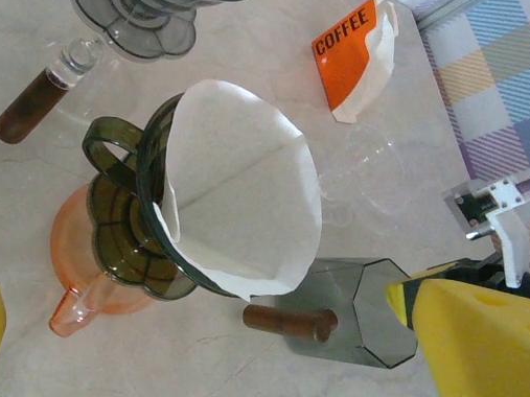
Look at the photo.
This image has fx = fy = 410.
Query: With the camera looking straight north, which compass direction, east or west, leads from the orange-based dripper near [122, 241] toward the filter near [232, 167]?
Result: East
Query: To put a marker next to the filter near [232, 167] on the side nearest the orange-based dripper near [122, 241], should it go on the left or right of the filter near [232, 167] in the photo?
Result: Left
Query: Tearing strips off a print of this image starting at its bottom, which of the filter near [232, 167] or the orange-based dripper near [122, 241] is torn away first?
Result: The orange-based dripper
